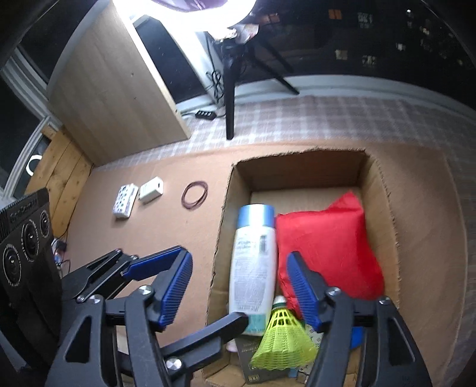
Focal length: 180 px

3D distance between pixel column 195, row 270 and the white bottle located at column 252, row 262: 111 mm
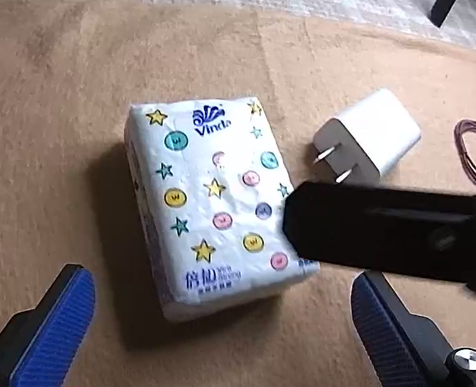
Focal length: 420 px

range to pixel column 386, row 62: 251 mm
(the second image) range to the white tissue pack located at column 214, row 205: 137 mm
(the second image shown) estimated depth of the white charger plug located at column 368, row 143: 182 mm
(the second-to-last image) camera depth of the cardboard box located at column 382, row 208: 142 mm
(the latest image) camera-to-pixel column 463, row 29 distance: 331 mm
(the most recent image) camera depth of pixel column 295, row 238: 102 mm
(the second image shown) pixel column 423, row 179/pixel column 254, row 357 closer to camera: pixel column 254, row 357
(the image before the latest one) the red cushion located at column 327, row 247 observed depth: 150 mm
